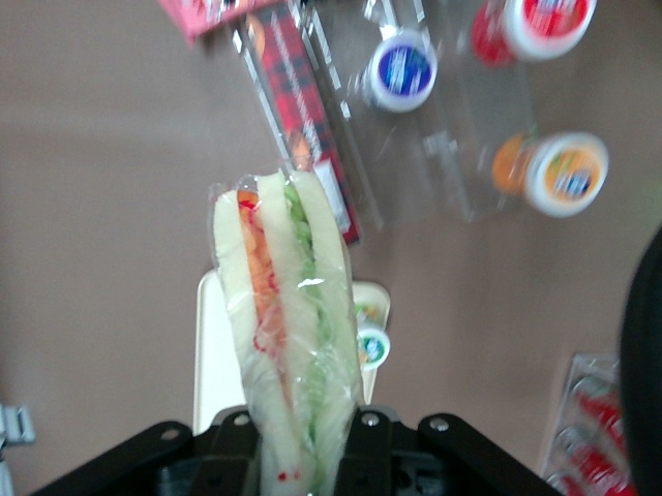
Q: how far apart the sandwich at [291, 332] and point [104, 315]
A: 54.2 cm
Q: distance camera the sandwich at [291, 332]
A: 11.8 cm
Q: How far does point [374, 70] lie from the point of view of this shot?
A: 32.2 cm
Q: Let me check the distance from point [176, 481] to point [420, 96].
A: 32.0 cm
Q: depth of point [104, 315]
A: 55.6 cm
